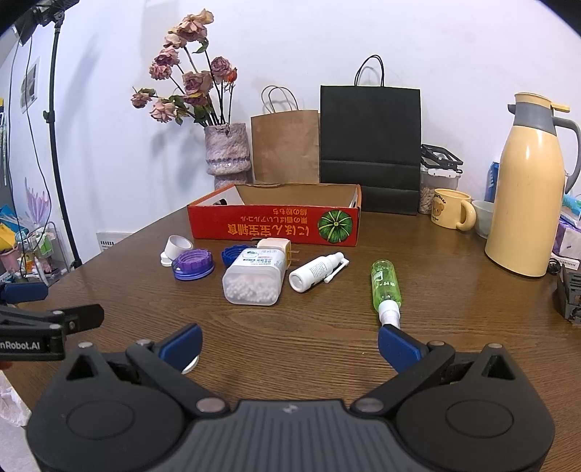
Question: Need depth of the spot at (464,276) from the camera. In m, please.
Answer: 0.351 m

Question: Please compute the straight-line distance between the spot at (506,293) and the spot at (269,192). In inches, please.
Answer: 22.6 in

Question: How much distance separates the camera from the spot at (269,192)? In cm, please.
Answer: 67.8 cm

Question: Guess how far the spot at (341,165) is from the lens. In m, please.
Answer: 0.633 m

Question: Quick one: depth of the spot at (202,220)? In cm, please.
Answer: 49.9 cm

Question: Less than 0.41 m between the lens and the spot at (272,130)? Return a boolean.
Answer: false

